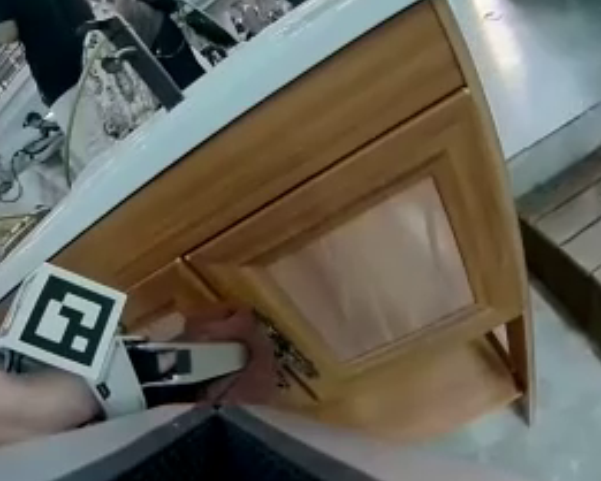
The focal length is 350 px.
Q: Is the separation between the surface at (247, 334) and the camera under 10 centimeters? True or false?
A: False.
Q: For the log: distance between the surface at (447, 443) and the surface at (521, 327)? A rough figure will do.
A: 35 centimeters or so.
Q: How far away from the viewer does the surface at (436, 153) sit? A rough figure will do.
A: 27 centimeters, roughly.
